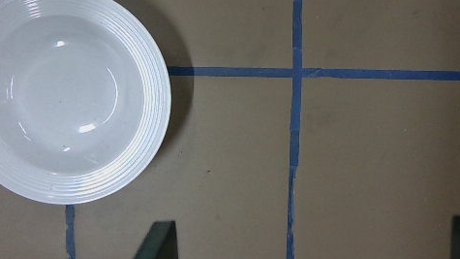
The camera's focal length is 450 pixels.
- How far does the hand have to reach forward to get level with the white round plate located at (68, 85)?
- 31.9 centimeters.
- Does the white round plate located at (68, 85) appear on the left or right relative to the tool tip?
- Left.
